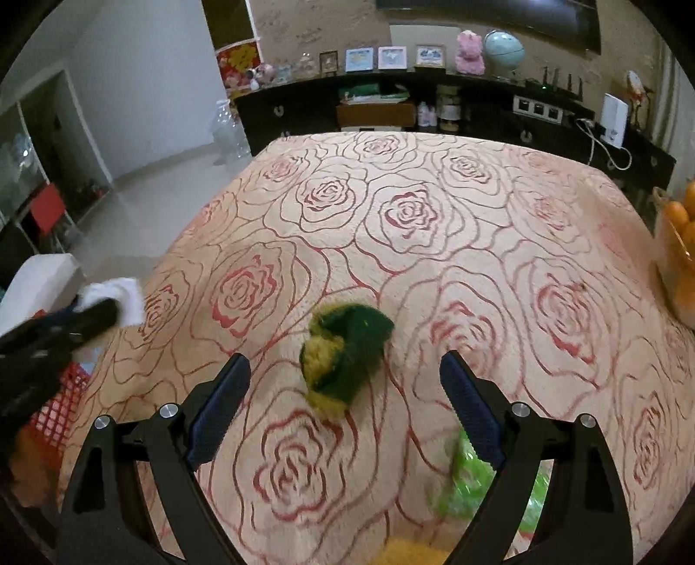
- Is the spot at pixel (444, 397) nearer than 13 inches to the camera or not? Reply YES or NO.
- YES
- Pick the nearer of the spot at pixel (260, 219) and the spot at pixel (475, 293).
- Between the spot at pixel (475, 293) and the spot at pixel (260, 219), the nearer to the camera turns out to be the spot at pixel (475, 293).
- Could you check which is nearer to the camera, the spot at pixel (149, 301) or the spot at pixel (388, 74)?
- In the comparison between the spot at pixel (149, 301) and the spot at pixel (388, 74), the closer to the camera is the spot at pixel (149, 301).
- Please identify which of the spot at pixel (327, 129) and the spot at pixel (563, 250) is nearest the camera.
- Between the spot at pixel (327, 129) and the spot at pixel (563, 250), the one closer to the camera is the spot at pixel (563, 250).
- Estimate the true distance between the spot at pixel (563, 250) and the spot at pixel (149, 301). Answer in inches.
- The direct distance between the spot at pixel (563, 250) and the spot at pixel (149, 301) works out to 16.2 inches.
